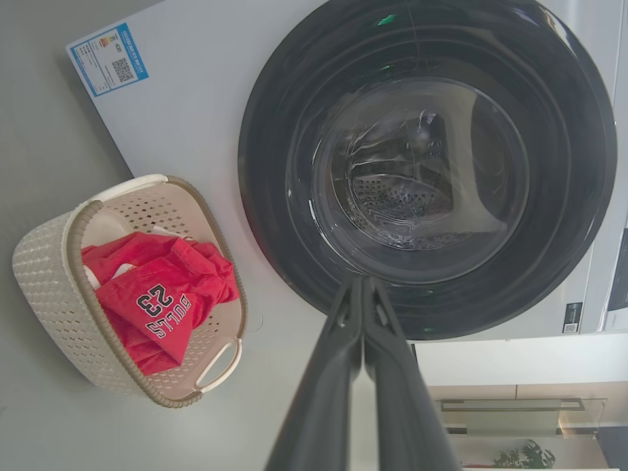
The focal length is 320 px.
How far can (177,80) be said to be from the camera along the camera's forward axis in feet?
1.401

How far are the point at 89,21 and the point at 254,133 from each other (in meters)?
0.246

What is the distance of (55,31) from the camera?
441 millimetres

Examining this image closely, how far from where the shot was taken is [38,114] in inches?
16.85

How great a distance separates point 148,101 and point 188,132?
0.062m

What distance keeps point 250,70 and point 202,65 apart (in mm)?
62

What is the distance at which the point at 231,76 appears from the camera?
1.336 ft

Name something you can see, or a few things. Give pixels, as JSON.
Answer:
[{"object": "door", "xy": [428, 163]}]

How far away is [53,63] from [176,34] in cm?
17.8

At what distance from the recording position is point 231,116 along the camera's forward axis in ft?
1.405

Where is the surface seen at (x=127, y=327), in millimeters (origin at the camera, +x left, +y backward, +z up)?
(205, -374, -102)

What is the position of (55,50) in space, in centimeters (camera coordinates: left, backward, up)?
(33.2, -44.7, 23.9)

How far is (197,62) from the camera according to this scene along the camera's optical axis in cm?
41.1

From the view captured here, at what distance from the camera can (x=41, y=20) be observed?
16.88 inches

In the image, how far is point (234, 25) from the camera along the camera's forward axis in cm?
38.4
